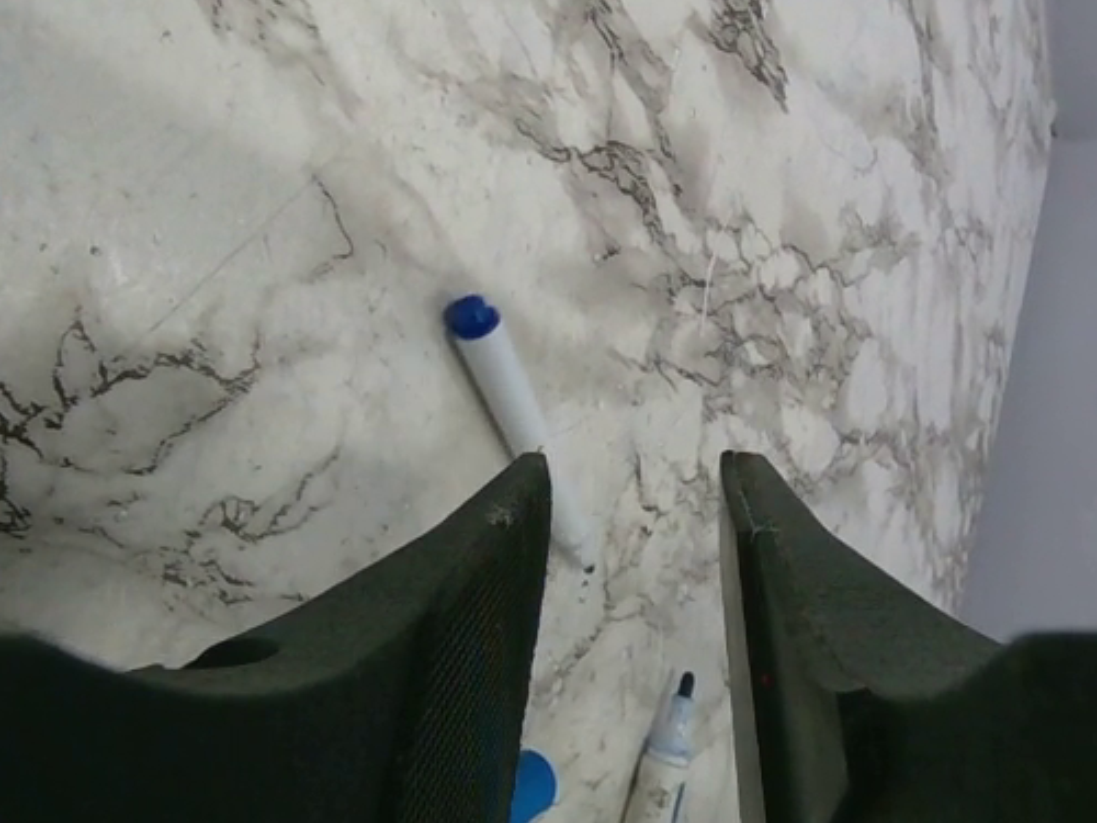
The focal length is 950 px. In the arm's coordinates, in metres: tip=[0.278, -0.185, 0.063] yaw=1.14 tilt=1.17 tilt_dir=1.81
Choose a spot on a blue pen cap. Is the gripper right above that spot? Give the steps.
Blue pen cap: at (472, 317)
Where the gripper would land: (374, 416)
Offset right in the picture ≈ 0.022 m
Offset up in the picture ≈ 0.014 m
Picture right, in the arm's axes = (cos(yaw), sin(yaw)) = (cos(1.14), sin(1.14)) = (0.418, 0.909)
Picture up, in the arm's axes = (-sin(yaw), cos(yaw)) = (-0.909, 0.418)
Move = offset right × picture right + offset up × picture up = 0.022 × (0.418, 0.909) + 0.014 × (-0.909, 0.418) = (-0.004, 0.026) m
Goal = tip + move = (0.278, -0.185) + (-0.004, 0.026) = (0.274, -0.159) m
Length of the move = √((-0.004)² + 0.026²) = 0.026 m
Lined up (within 0.02 m)? 0.026 ≥ 0.02, so no
